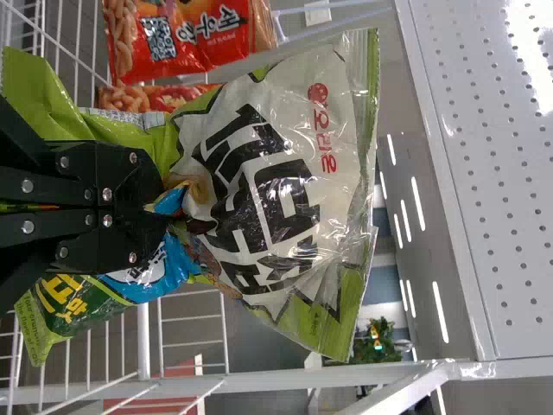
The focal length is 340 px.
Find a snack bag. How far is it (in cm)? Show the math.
Location: (158, 38)
Endpoints: (107, 41), (275, 41)
Size in the image = 275 - 107 = 168 px
Physical size ≈ 20.1 cm
Distance = focal length * physical size / size in the image = 340 * 20.1 / 168 = 40.7 cm
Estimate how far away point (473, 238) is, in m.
0.328
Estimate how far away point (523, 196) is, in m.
0.327
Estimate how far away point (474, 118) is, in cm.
35.2
